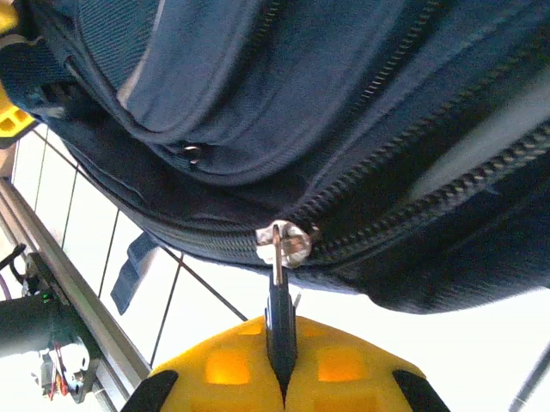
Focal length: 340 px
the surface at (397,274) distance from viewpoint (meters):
0.10
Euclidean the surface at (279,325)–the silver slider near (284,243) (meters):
0.03
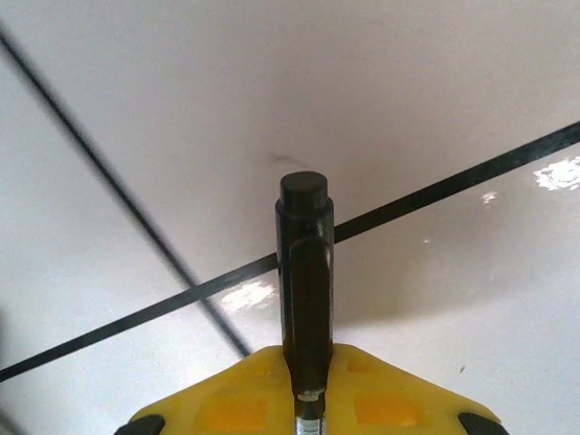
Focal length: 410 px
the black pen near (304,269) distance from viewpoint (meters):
0.07
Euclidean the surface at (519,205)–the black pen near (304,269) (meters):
0.05
